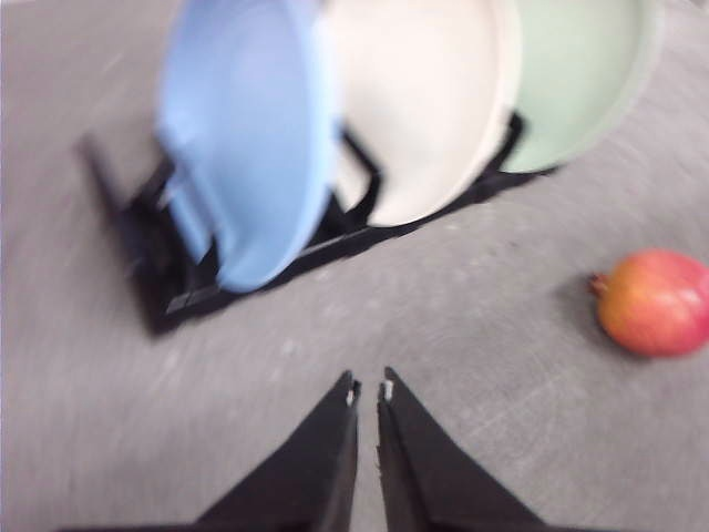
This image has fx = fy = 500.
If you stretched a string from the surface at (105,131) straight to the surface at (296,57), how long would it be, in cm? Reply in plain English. From the surface at (105,131) to the surface at (296,57) it is 26.3 centimeters.
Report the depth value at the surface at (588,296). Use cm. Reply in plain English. The surface at (588,296) appears at a camera distance of 42.2 centimeters.
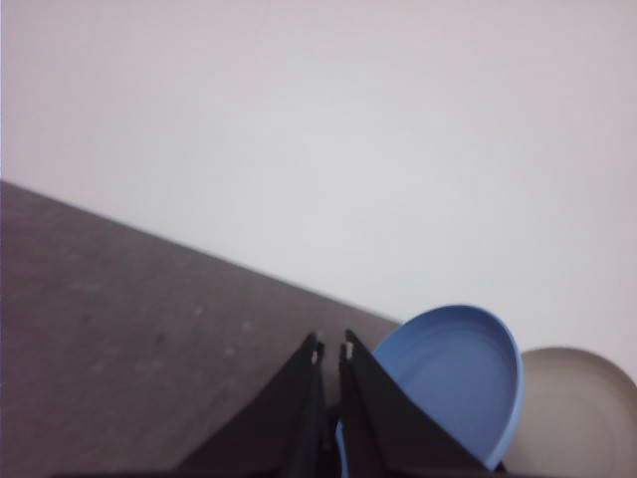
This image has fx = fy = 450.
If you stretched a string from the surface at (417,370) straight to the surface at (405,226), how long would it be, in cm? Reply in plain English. From the surface at (417,370) to the surface at (405,226) it is 37.0 centimeters.
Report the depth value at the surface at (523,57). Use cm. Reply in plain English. The surface at (523,57) appears at a camera distance of 73.5 centimeters.
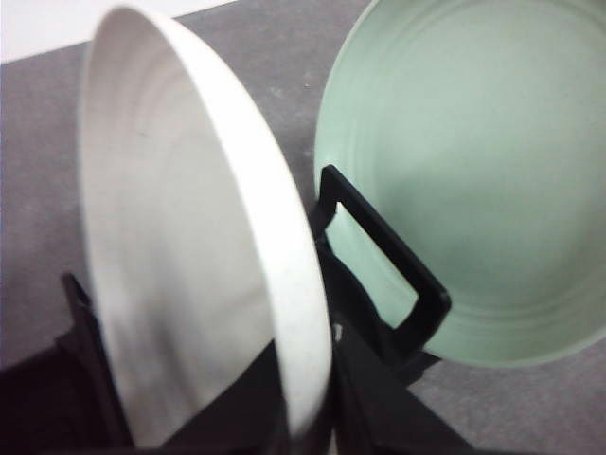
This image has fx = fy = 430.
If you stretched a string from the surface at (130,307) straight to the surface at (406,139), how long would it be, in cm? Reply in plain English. From the surface at (130,307) to the surface at (406,139) it is 18.1 centimeters.
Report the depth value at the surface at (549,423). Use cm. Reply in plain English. The surface at (549,423) appears at a camera distance of 24.1 centimeters.
